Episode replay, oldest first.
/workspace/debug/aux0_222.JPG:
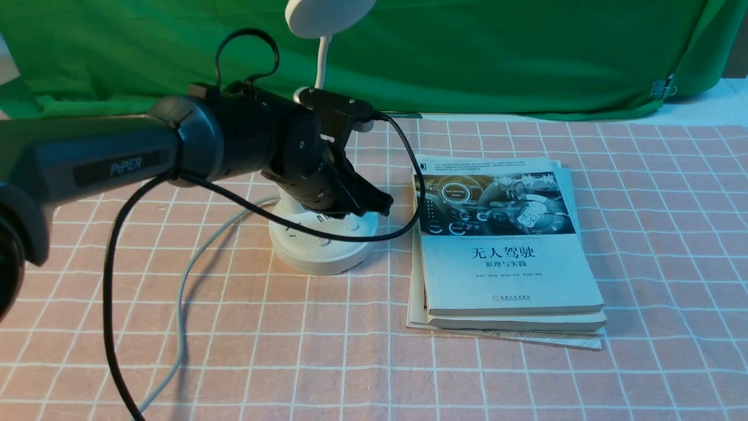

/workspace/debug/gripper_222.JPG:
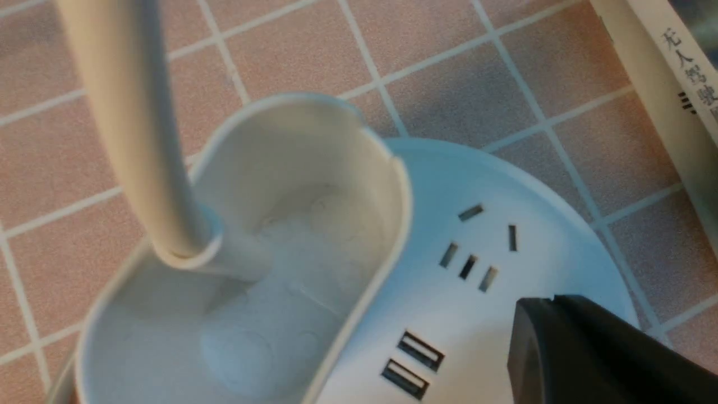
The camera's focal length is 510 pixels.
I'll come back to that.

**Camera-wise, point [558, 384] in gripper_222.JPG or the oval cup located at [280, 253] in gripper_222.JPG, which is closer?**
point [558, 384] in gripper_222.JPG

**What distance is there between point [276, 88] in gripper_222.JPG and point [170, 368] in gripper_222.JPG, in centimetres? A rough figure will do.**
11 centimetres

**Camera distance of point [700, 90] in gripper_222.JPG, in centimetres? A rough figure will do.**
15 centimetres

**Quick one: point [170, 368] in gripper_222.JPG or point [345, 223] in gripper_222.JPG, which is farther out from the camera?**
point [345, 223] in gripper_222.JPG

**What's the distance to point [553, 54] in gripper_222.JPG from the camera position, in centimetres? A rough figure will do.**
19 centimetres

